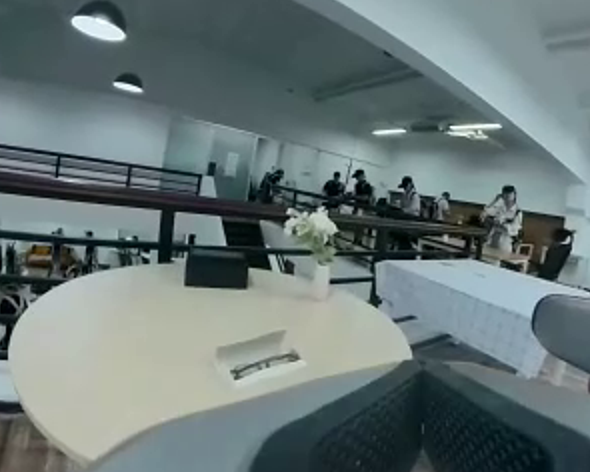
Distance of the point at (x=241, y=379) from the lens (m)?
0.556 m
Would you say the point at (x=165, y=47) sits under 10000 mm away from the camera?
Yes
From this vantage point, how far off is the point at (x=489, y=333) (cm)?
107.0 cm
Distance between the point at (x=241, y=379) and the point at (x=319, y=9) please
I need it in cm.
171.2 cm
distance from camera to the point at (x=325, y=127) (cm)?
660.7 cm
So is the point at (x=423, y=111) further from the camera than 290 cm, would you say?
Yes
